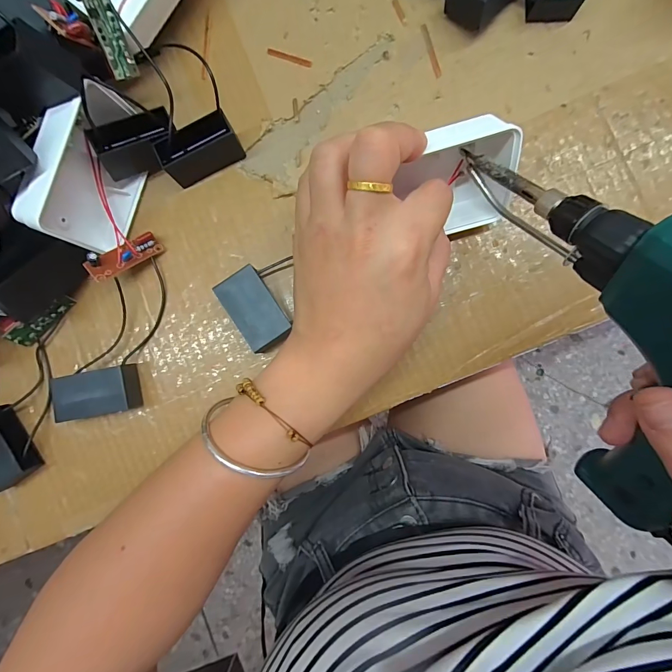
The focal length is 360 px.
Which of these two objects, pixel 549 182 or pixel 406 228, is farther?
pixel 549 182

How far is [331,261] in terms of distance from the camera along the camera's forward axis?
0.165 m

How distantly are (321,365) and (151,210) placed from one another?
163mm

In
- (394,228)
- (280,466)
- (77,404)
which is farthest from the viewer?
(77,404)

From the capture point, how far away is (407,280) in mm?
161

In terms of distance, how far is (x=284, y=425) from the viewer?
0.580ft

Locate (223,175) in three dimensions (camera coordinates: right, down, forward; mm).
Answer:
(-75, -107, 234)

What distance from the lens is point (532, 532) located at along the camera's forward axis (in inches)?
12.81

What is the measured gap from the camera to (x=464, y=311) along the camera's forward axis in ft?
0.743

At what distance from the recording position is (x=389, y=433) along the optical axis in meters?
0.435

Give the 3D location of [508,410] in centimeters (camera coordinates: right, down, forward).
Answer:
(19.2, 8.3, 41.3)

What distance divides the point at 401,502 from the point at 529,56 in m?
0.354

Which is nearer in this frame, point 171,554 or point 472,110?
point 171,554

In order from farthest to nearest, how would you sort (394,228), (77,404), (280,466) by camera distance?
(77,404) > (280,466) > (394,228)

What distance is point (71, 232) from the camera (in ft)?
0.708

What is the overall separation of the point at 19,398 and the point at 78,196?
0.138 meters

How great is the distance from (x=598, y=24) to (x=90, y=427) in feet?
1.362

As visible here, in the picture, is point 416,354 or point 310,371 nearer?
point 310,371

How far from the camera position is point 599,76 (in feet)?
0.736

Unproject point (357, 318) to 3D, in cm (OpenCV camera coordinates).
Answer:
(1.0, -0.8, 16.9)

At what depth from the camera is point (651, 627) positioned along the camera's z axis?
0.172 meters

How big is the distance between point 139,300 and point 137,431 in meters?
0.086

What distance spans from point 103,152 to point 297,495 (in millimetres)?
356
